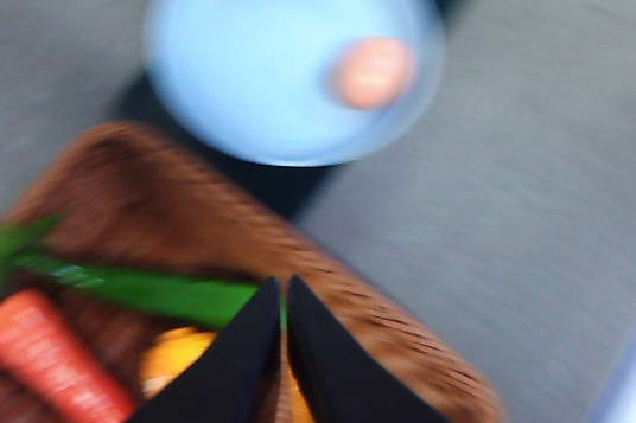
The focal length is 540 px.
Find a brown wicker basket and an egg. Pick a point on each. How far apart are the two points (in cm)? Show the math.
Brown wicker basket: at (141, 203), depth: about 39.0 cm
Egg: at (374, 72), depth: about 38.3 cm
Gap across the image: about 19.1 cm
Depth gap = 39.0 - 38.3 = 0.7 cm
Total distance = sqrt(gap across the image^2 + depth gap^2) = sqrt(19.1^2 + 0.7^2) = 19.1 cm
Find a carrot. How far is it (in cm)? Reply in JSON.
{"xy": [23, 335], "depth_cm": 31.3}
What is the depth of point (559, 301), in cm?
36.6
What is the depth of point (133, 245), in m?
0.380
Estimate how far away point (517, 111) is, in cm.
41.0
